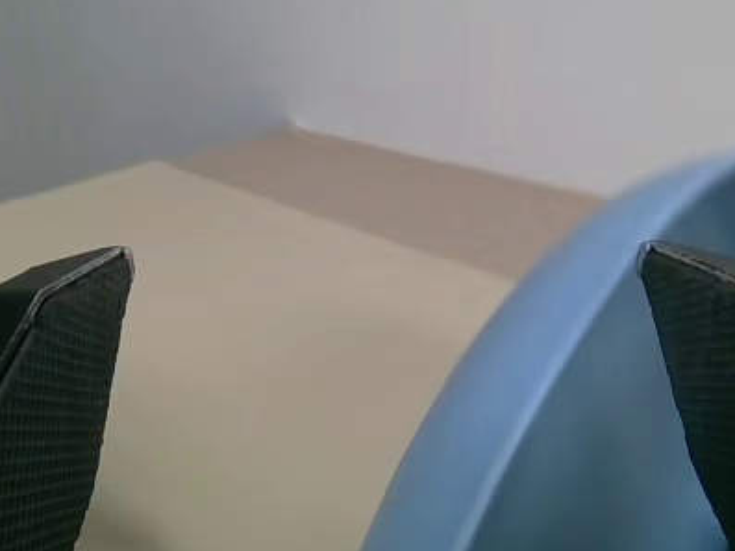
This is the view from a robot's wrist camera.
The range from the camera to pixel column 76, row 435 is 7.9 centimetres.
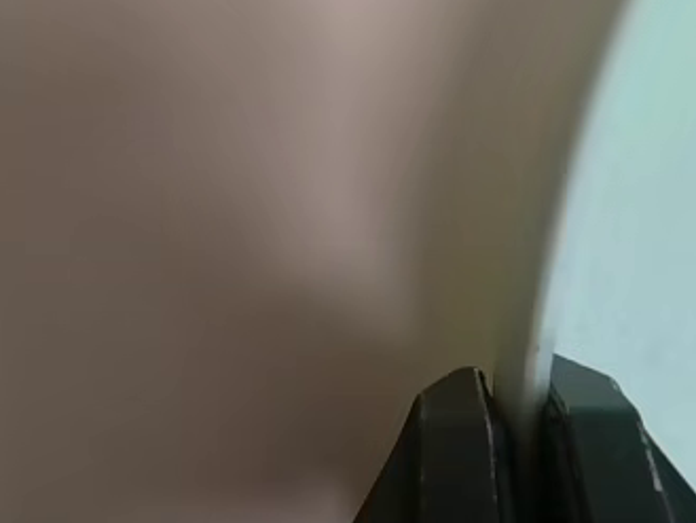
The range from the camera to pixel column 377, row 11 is 11.6 centimetres.
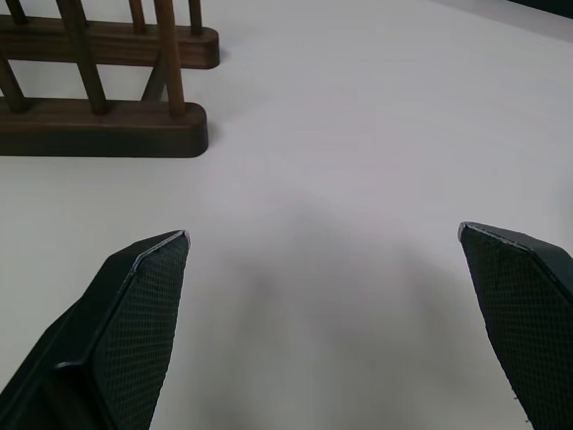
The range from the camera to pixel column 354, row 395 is 12.5 centimetres.
